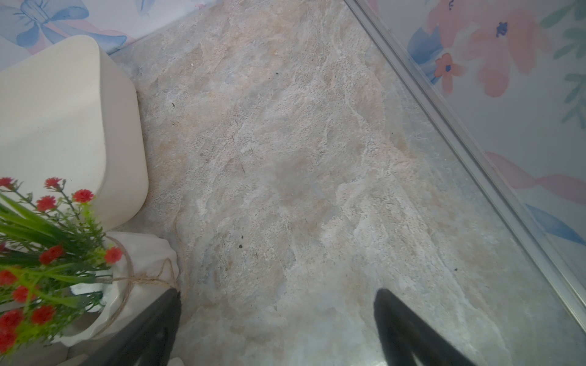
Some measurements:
1. what sideways move puts the gripper in line with the red-blossomed pot located at x=139, y=259?
Left by 14.9 cm
2. What's the z-distance of the red-blossomed pot located at x=139, y=259 from the camera?
Approximately 21.6 cm
